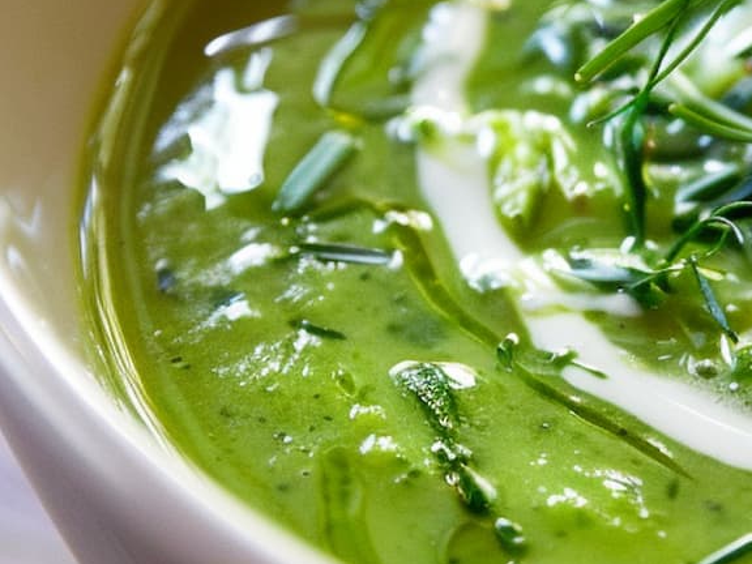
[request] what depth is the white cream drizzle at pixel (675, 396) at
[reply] 292 mm
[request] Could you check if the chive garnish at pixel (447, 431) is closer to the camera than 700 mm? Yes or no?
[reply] yes
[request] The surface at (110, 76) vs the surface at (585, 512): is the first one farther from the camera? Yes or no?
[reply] yes
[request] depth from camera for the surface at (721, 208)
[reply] 308 mm
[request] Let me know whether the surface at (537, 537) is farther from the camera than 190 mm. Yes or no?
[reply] yes
